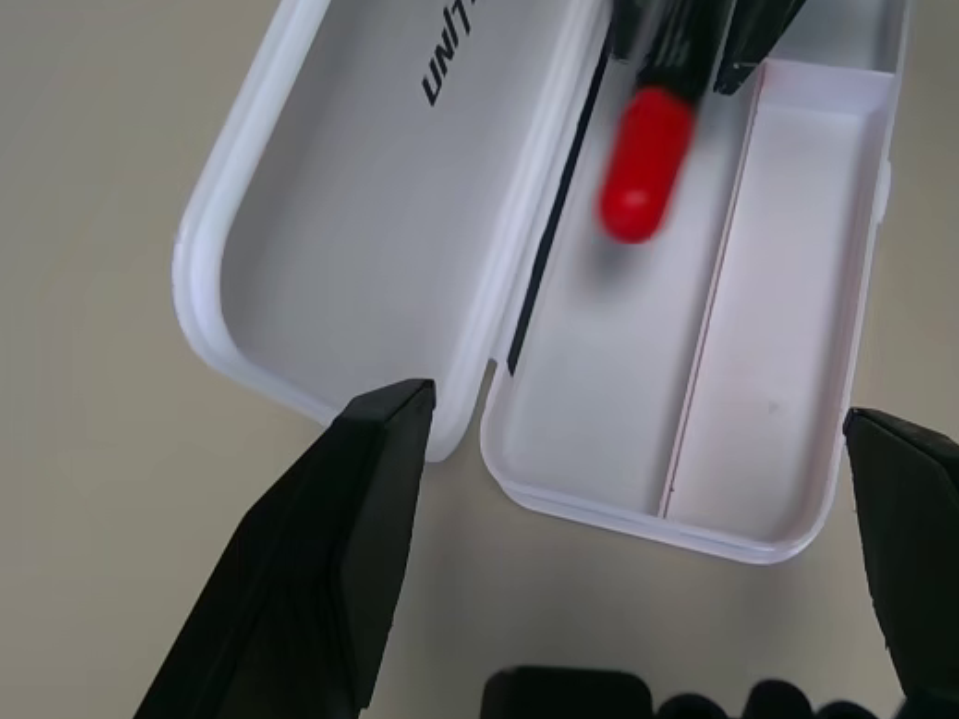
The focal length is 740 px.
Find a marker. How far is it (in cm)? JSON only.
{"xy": [655, 134], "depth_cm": 16.8}
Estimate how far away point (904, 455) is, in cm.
10.4
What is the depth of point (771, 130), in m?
0.210
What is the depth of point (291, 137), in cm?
11.8
